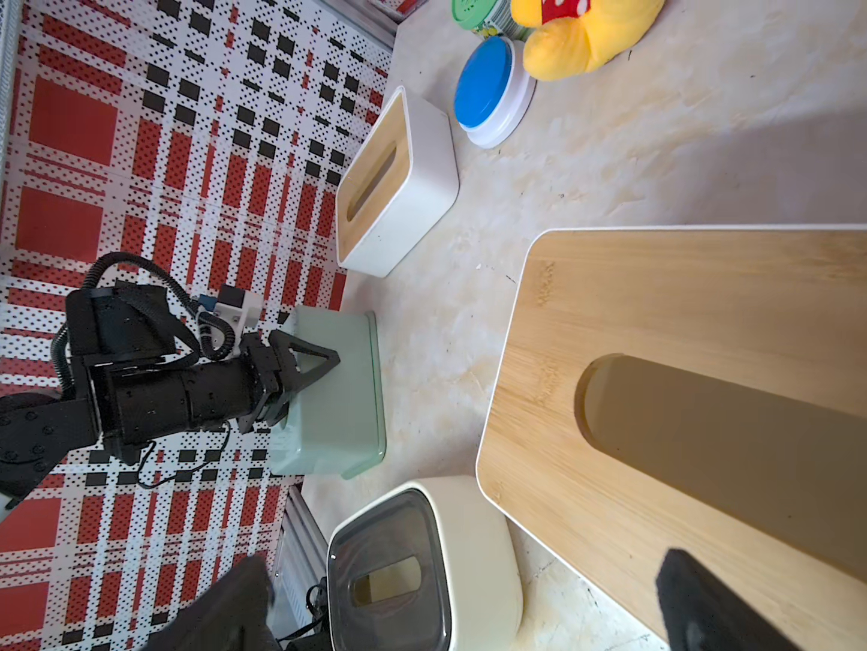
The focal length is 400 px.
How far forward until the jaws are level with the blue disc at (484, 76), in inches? 14.4 inches
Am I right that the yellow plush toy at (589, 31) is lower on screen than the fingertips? No
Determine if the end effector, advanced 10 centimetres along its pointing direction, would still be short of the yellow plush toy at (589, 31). Yes
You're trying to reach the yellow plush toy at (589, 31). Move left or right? Right
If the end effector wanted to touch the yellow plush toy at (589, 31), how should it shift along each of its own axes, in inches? Right: 3.3 inches; up: 5.8 inches; forward: 10.2 inches
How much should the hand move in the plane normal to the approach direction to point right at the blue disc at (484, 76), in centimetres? Right: 2.3 centimetres; up: 13.4 centimetres
